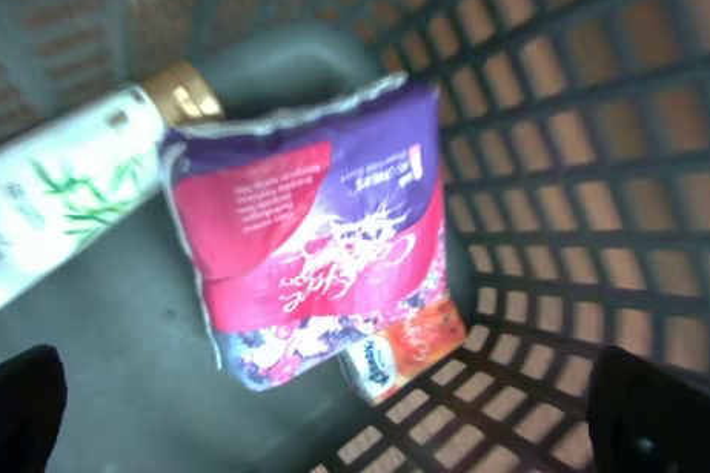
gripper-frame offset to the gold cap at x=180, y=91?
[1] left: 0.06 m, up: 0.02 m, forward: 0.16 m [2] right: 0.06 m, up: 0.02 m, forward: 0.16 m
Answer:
1
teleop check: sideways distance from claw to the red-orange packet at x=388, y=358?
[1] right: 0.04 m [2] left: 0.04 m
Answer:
1
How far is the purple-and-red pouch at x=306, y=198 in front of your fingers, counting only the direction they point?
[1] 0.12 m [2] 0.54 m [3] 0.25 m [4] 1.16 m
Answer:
1
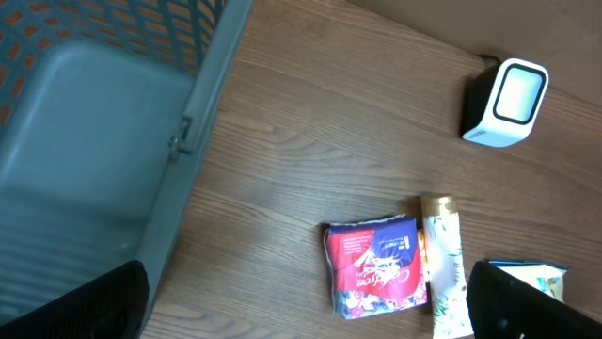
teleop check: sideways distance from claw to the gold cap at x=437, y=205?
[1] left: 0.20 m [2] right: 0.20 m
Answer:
2
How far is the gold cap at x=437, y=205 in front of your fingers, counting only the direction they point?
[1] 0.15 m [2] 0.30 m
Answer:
2
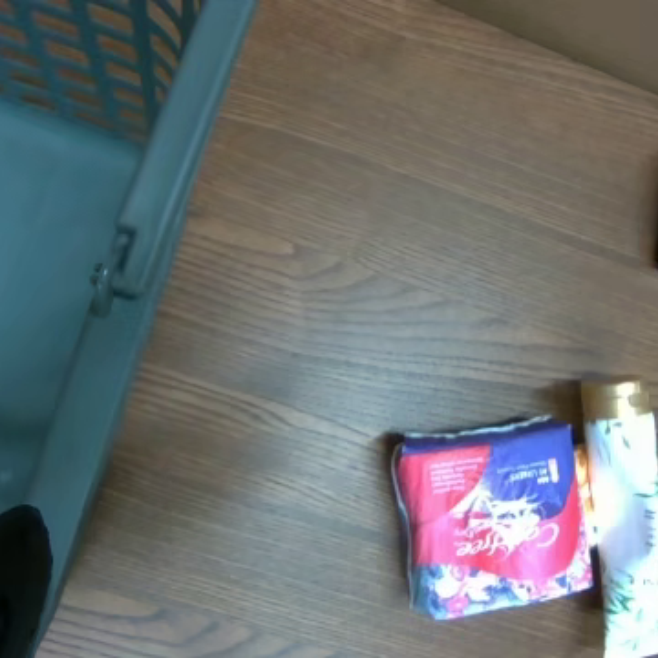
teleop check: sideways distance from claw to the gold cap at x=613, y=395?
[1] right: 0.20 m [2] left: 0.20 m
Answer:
1
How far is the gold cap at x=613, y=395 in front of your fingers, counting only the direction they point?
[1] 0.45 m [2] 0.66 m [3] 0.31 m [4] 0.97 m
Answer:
3
